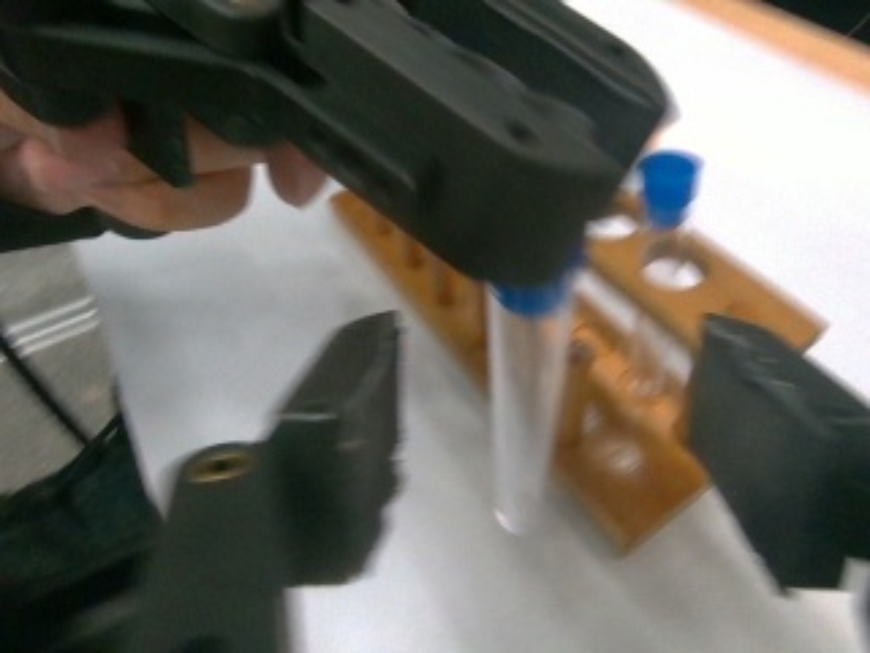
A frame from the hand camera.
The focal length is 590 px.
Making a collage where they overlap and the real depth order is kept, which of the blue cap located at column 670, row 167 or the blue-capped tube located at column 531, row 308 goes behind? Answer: The blue cap
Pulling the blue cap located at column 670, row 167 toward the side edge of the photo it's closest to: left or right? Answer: Right
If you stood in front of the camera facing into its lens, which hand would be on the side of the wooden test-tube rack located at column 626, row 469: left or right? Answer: Left
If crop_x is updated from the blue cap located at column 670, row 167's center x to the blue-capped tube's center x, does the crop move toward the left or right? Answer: Left
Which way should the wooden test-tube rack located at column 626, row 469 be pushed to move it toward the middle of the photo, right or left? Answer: Left
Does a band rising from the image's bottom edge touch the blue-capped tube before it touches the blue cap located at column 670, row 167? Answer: Yes
